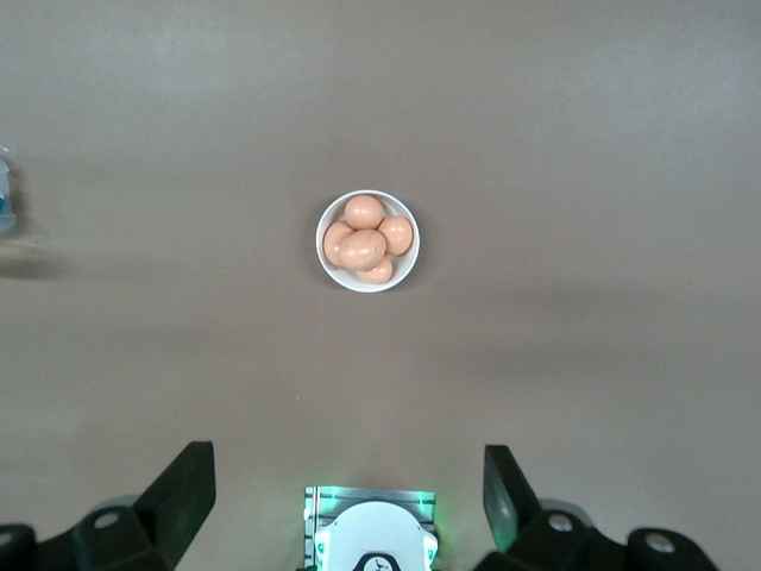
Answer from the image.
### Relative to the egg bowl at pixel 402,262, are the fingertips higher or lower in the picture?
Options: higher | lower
lower

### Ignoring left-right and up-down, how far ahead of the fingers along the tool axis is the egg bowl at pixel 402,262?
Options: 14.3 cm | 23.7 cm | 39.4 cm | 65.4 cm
39.4 cm

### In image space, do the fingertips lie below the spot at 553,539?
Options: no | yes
no

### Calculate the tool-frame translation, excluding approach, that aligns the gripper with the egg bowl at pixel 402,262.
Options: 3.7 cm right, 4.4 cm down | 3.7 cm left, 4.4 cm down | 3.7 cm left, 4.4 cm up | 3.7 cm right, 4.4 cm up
3.7 cm right, 4.4 cm up

